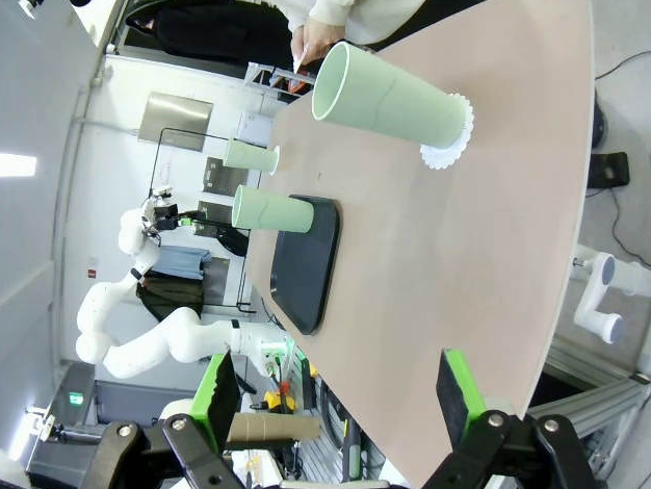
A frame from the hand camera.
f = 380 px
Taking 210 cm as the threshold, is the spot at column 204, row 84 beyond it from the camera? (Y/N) Y
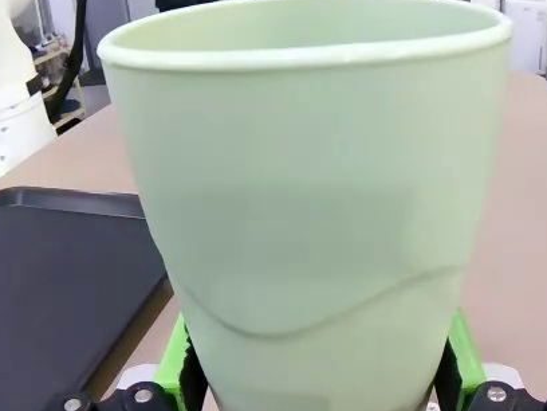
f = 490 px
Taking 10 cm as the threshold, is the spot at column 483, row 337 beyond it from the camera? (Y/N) Y
